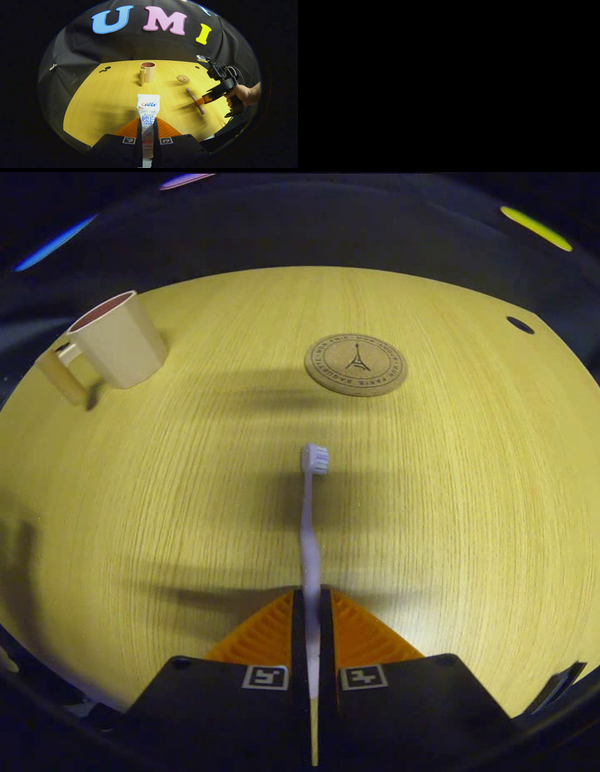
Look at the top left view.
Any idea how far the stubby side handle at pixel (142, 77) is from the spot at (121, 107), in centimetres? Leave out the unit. 17.8
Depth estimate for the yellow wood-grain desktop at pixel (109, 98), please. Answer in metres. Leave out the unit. 0.303
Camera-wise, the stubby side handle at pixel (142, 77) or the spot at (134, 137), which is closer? spot at (134, 137)
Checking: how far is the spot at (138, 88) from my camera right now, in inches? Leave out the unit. 14.4
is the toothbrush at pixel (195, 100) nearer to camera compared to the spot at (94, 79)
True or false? true
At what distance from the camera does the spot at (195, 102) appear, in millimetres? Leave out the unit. 303
